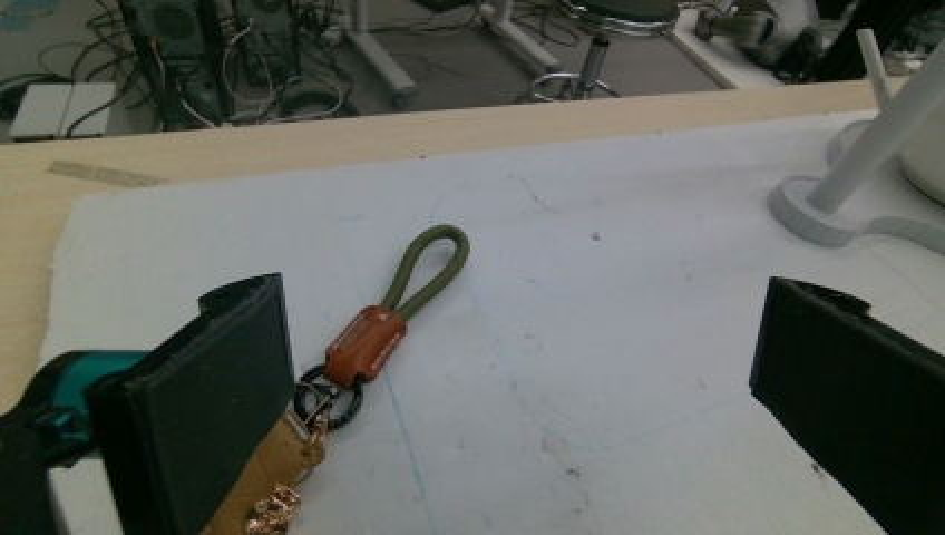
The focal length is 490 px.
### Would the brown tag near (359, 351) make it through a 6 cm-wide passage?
Yes.

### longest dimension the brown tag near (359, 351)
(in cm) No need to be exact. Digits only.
4

